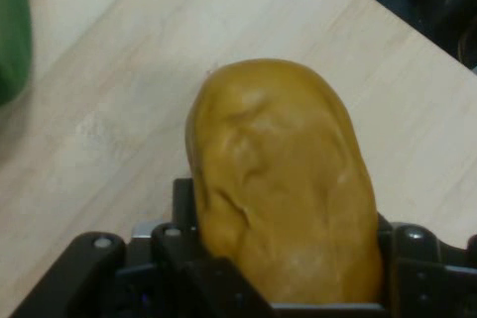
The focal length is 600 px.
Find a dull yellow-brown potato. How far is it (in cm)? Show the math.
Location: (285, 194)
Edge pixels: (197, 199), (366, 172)
Apparent size = √((366 − 197)² + (199 − 172)²) = 171 px
True size ≈ 4.1 cm
Depth = focal length × true size / apparent size = 600 × 4.1 / 171 = 14.4 cm
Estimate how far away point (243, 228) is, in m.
0.136
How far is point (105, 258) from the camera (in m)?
0.124
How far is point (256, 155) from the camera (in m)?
0.142
